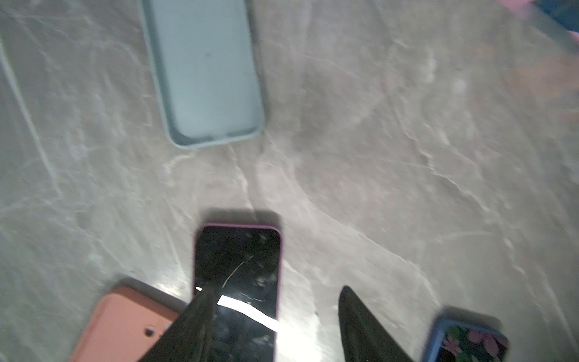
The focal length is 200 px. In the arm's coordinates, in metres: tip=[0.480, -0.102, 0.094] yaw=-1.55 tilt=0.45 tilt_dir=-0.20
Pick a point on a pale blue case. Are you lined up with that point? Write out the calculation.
Pale blue case: at (204, 71)
Where the gripper would land: (266, 248)
Offset right in the image ≈ -0.048 m
Offset up in the image ≈ 0.130 m
Image right, in the arm's axes = (cos(yaw), sin(yaw)) = (cos(-1.55), sin(-1.55)) = (0.021, -1.000)
Image up, in the arm's axes = (-sin(yaw), cos(yaw)) = (1.000, 0.021)
Move = offset right · image right + offset up · image up = -0.048 · (0.021, -1.000) + 0.130 · (1.000, 0.021) = (0.129, 0.051) m
Goal = tip + move = (0.480, -0.102) + (0.129, 0.051) = (0.609, -0.051) m
Distance to move = √(0.129² + 0.051²) = 0.139 m
Lined up (within 0.02 m)? 0.139 ≥ 0.02, so no
